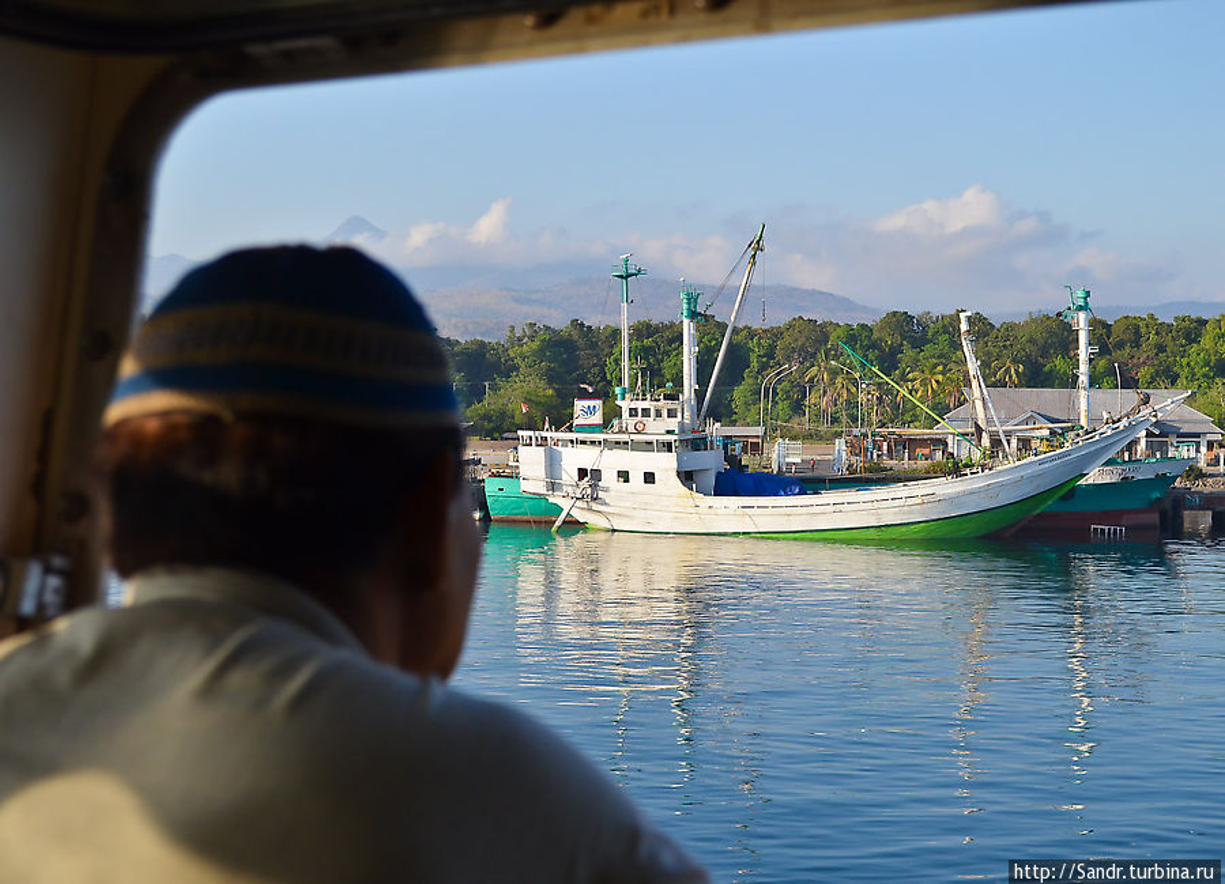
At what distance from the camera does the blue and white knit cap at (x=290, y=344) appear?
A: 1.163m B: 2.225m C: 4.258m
A: 1.163m
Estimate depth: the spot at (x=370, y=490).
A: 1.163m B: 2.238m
A: 1.163m
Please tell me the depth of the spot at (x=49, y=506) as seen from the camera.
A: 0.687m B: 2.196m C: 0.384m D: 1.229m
D: 1.229m
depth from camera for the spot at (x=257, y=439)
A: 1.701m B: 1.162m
B: 1.162m
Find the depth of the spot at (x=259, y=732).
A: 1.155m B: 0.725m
A: 1.155m
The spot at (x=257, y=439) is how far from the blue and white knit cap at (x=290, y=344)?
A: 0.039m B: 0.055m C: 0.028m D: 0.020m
B: 0.055m
